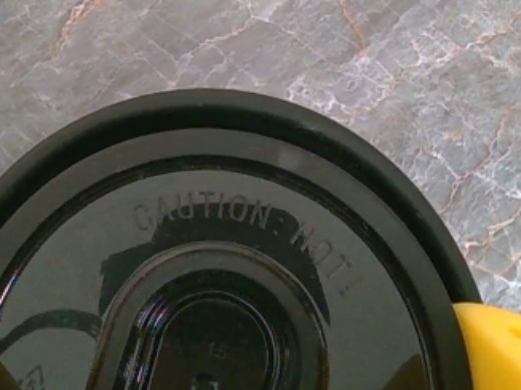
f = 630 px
how to center the jaws on the takeout coffee at [218, 197]? left or right, up or down, how much Right by 0.1 in, up by 0.8 in
From this vantage point, how far off is the takeout coffee at [218, 197]? Around 3.6 in
